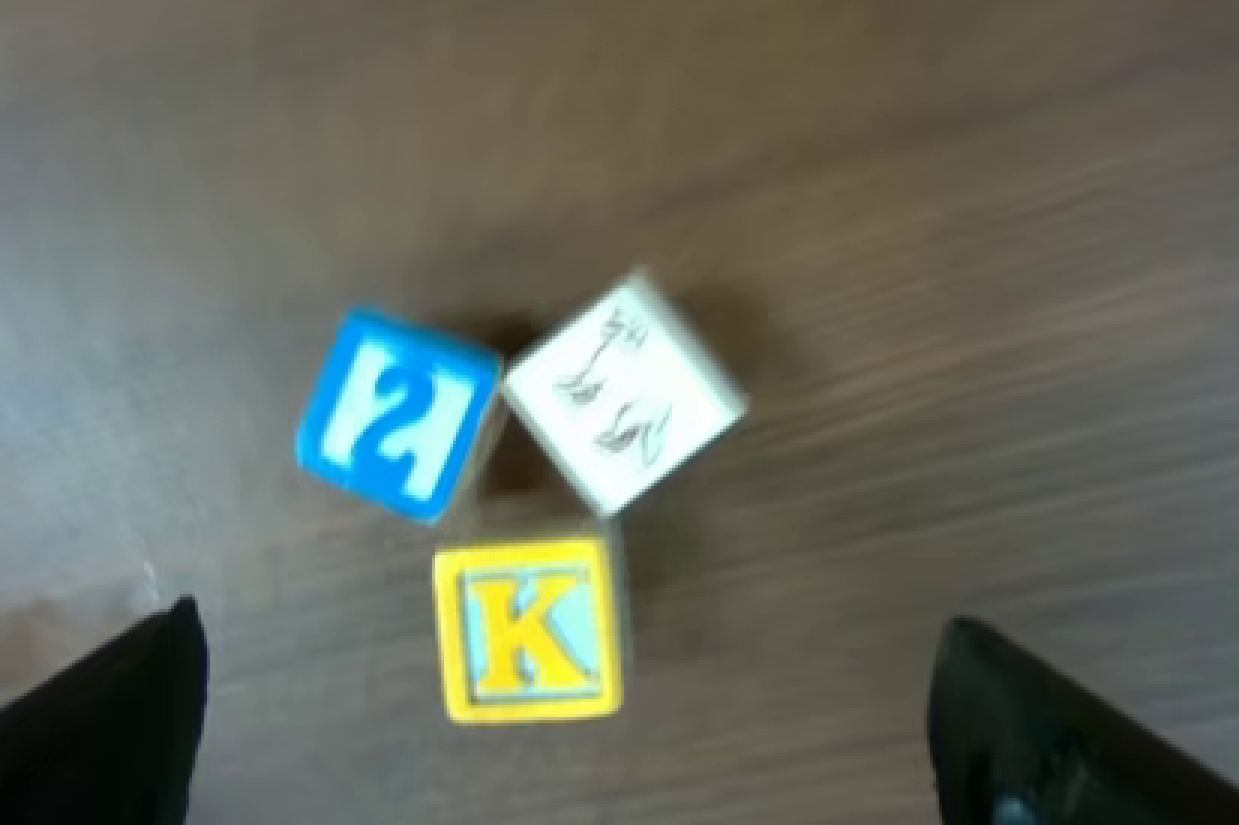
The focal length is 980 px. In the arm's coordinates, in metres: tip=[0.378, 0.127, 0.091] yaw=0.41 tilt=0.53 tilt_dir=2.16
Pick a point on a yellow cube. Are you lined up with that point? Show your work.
Yellow cube: at (526, 592)
Going straight down, the gripper lands at: (608, 556)
Offset right in the picture ≈ -0.014 m
Offset up in the picture ≈ -0.006 m
Picture right, in the arm's axes = (cos(yaw), sin(yaw)) = (cos(0.41), sin(0.41)) = (0.917, 0.399)
Picture up, in the arm's axes = (-sin(yaw), cos(yaw)) = (-0.399, 0.917)
Move = offset right × picture right + offset up × picture up = -0.014 × (0.917, 0.399) + (-0.006) × (-0.399, 0.917) = (-0.010, -0.011) m
New position = tip + move = (0.378, 0.127) + (-0.010, -0.011) = (0.368, 0.116) m
Distance to move = √((-0.010)² + (-0.011)²) = 0.015 m
Lined up (within 0.02 m)? 0.015 < 0.02, so yes
